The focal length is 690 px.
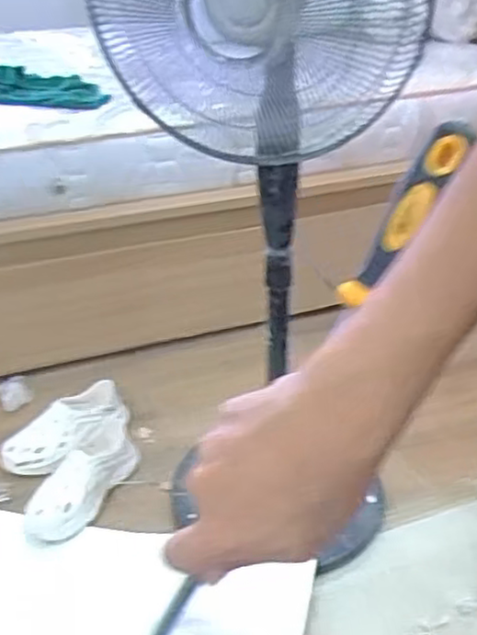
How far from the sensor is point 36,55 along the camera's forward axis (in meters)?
2.36

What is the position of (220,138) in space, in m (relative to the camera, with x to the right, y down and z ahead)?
(-0.025, -0.238, 0.913)

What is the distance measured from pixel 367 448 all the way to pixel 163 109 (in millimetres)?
707

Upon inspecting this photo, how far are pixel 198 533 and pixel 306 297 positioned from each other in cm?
152.7

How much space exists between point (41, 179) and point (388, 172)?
884 millimetres

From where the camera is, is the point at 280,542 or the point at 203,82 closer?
the point at 280,542

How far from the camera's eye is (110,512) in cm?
122.5

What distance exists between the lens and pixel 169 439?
138.9 cm

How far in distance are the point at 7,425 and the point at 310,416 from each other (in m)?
1.29

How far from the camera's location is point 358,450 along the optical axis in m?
0.29

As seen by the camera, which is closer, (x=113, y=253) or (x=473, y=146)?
(x=473, y=146)

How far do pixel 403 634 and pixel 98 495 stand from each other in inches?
22.02

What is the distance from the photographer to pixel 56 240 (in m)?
1.49

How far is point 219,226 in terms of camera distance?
5.254 feet

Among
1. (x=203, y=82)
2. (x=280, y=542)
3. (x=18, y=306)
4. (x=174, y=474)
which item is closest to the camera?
(x=280, y=542)

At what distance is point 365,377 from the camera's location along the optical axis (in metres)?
0.29

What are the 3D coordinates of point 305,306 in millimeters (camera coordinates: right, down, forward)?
(180, -29, 1845)

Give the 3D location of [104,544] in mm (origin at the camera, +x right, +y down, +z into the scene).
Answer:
(-231, 392, 1176)

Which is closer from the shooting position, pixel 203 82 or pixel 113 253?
pixel 203 82

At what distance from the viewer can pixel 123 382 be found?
1.59 metres

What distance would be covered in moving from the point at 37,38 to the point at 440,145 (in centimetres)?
245.1

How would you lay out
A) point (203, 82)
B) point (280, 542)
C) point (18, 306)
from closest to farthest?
point (280, 542) < point (203, 82) < point (18, 306)

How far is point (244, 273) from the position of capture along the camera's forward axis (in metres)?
1.69
